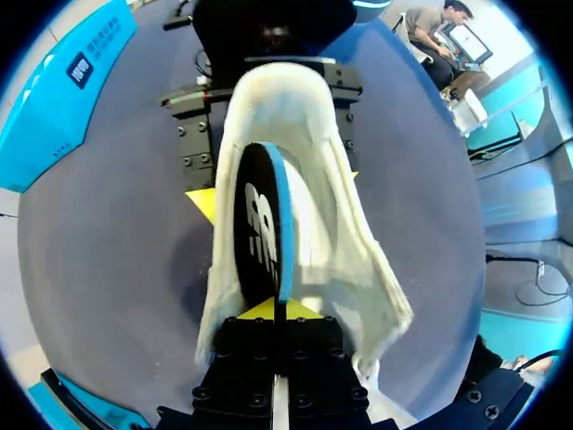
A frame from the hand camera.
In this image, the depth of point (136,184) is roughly 15.9 centimeters.
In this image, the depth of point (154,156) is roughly 16.5 centimeters.
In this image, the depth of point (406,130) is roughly 21.7 centimeters.
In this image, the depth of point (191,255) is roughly 16.0 centimeters.
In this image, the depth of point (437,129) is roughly 23.4 centimeters.
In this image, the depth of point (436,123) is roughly 23.6 centimeters.
